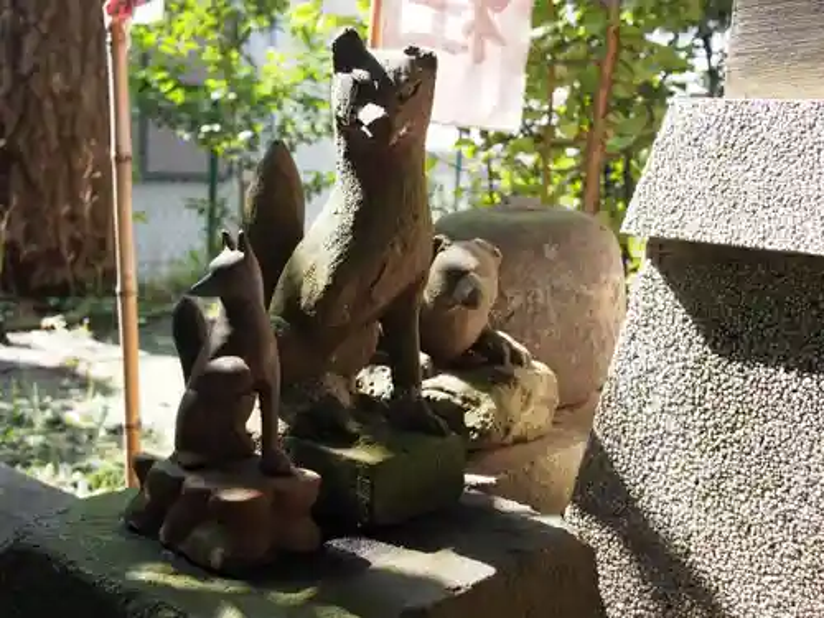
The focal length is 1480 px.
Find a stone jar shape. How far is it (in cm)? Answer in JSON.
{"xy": [554, 287], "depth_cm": 204.7}
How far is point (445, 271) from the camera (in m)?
1.779
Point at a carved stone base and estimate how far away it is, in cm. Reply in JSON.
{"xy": [224, 513], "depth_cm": 137.0}
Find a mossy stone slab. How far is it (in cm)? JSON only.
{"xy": [383, 477], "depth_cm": 145.9}
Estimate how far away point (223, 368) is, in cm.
139.4
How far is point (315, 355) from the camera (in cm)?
151.3
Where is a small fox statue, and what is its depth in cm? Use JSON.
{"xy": [228, 366], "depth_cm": 139.2}
